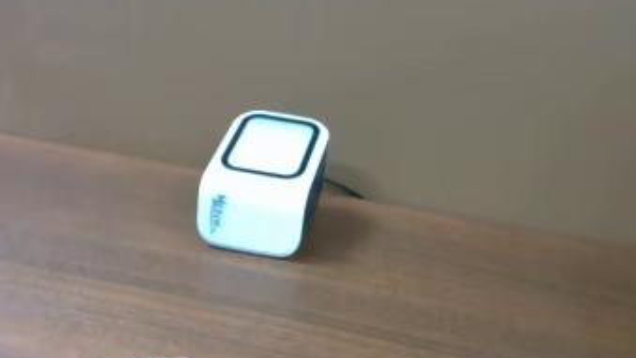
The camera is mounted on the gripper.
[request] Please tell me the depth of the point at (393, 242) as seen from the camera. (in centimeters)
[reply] 56.2
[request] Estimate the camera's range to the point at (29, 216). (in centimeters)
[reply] 55.5
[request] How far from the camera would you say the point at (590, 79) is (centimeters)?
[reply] 54.9
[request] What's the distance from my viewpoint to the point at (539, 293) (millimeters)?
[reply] 496
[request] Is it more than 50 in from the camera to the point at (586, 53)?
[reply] No.
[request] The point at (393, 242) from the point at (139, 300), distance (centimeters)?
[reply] 22.9
